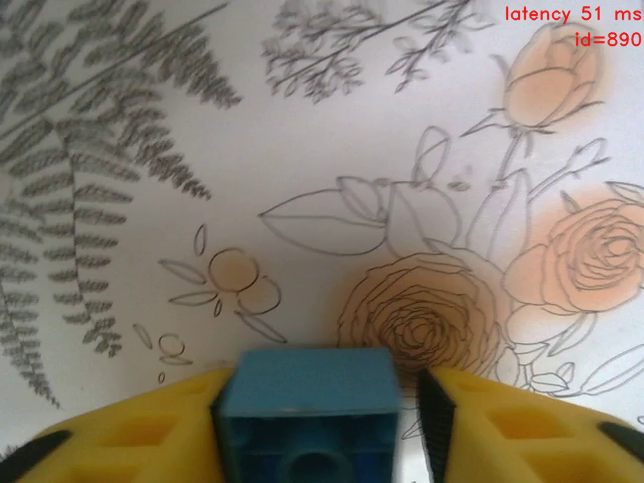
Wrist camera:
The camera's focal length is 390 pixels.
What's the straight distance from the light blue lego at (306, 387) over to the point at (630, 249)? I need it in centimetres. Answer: 7.4
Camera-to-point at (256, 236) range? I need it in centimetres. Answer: 8.2
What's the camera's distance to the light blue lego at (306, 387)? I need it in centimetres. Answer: 7.3
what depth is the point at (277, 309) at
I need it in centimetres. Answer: 8.7
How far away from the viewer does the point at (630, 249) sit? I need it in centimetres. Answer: 8.3
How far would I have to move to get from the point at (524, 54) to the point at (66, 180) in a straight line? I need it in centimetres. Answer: 9.1
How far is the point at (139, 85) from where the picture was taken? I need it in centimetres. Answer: 7.2
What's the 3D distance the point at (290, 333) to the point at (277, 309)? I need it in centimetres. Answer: 0.7
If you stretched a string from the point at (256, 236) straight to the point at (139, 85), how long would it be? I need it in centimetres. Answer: 3.6
